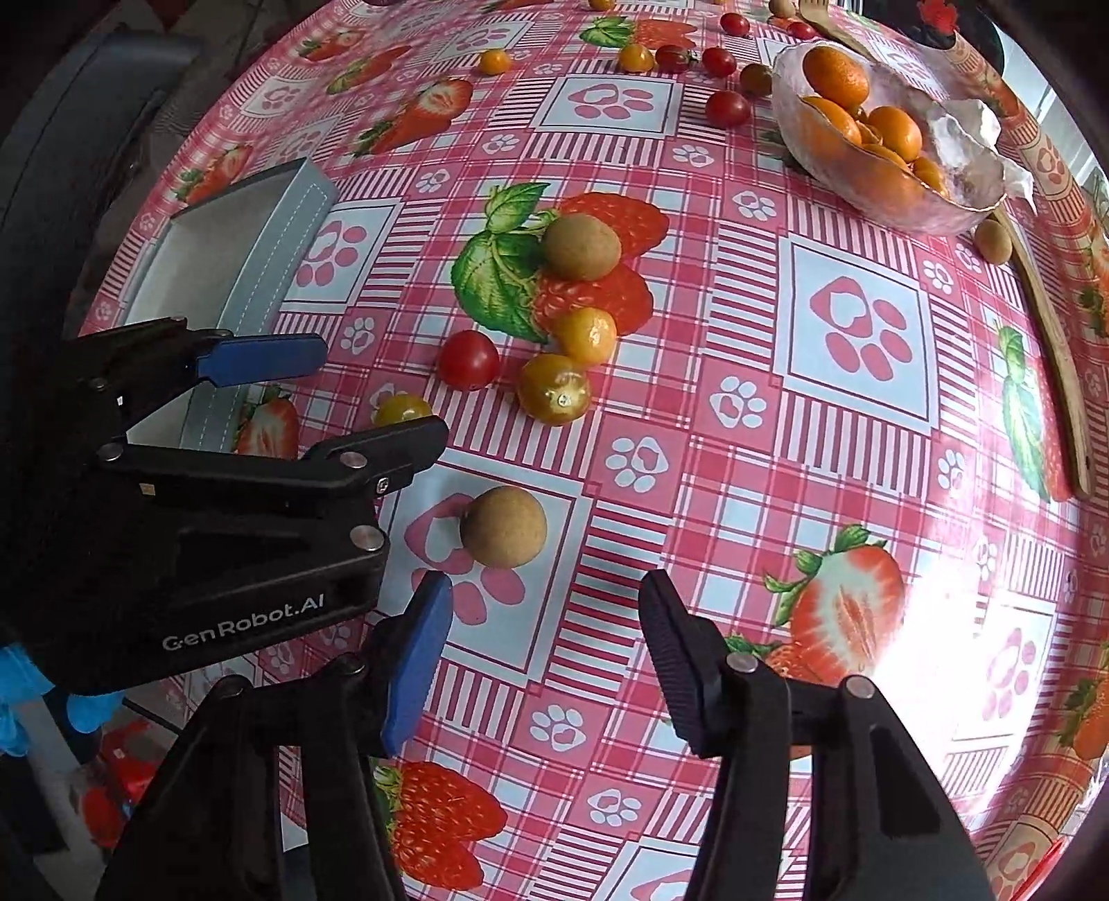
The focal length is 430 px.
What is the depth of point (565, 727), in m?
0.13
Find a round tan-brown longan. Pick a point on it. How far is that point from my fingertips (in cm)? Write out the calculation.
Where the fingertips would meet: at (547, 590), depth: about 12.9 cm
Round tan-brown longan: at (504, 527), depth: about 12.0 cm
Forward = object depth - fingertip depth = 12.0 - 12.9 = -0.9 cm
Right of the fingertips: about -1.2 cm
Down from the fingertips: about -2.1 cm
Straight-line distance = sqrt(forward^2 + right^2 + down^2) = sqrt((-0.9)^2 + (-1.2)^2 + (-2.1)^2) = 2.6 cm
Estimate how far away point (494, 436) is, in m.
0.15
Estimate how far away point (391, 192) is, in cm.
18.5
